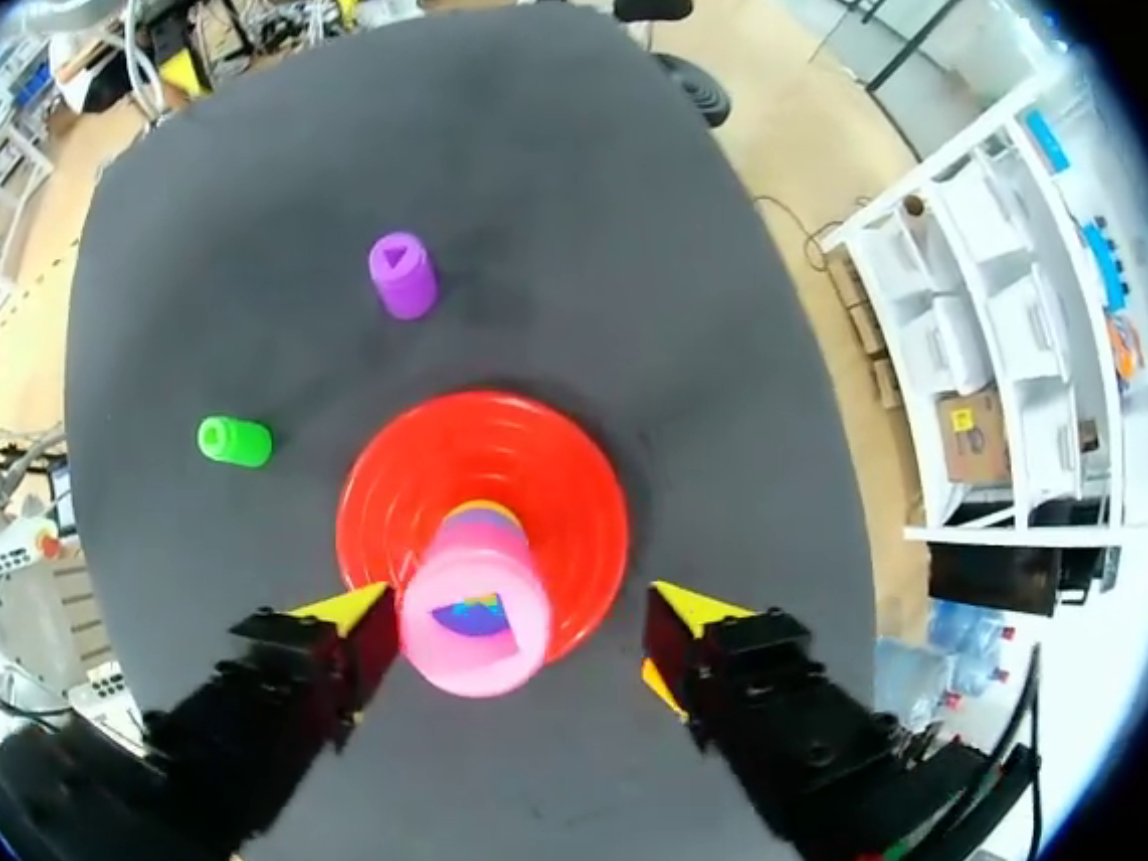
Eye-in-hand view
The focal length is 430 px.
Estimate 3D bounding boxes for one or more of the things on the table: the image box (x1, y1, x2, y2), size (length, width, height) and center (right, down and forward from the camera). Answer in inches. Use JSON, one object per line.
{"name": "green cylinder", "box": [197, 416, 273, 469], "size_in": [1.1, 1.0, 2.1], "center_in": [-7.7, 0.3, 7.7]}
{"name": "purple cylinder", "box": [368, 231, 438, 320], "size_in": [1.4, 1.3, 2.0], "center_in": [-3.8, -3.5, 8.9]}

